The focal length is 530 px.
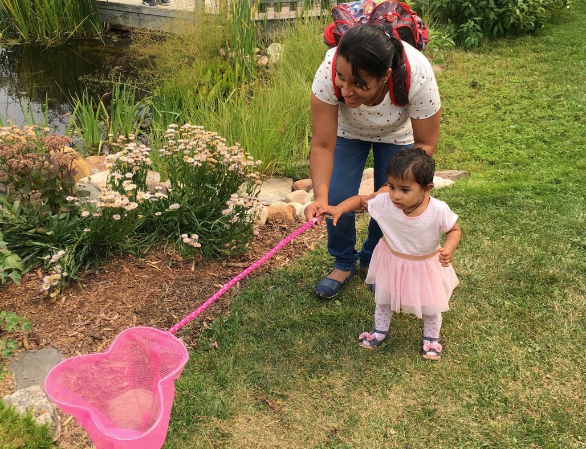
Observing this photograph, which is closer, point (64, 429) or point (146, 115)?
point (64, 429)

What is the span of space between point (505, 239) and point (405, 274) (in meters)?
1.25

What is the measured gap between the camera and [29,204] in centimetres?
296

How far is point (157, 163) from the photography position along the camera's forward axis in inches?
161

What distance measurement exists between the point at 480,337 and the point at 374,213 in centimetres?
85

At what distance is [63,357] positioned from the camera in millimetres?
2523

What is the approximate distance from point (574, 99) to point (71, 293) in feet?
16.5

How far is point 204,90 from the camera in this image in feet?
17.0

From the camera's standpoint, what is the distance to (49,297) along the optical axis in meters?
2.82

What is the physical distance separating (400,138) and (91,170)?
3030 millimetres

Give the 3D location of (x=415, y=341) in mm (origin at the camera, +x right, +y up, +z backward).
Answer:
(616, -587, -2660)

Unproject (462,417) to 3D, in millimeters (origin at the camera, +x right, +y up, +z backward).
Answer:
(720, -822, -2242)

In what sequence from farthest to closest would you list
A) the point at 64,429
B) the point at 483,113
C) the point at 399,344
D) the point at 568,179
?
the point at 483,113, the point at 568,179, the point at 399,344, the point at 64,429

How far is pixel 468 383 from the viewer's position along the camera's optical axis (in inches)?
94.2

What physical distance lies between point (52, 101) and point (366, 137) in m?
5.49

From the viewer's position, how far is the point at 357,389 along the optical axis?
243 centimetres

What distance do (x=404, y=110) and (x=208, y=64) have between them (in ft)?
12.5

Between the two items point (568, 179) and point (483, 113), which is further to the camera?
point (483, 113)

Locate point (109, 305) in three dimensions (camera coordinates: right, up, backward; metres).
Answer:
(-0.98, -0.43, -2.82)

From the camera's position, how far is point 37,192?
9.37 ft

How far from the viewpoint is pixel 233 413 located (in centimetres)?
232

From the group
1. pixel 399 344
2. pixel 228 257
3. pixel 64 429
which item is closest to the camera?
pixel 64 429

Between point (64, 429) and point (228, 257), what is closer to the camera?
point (64, 429)
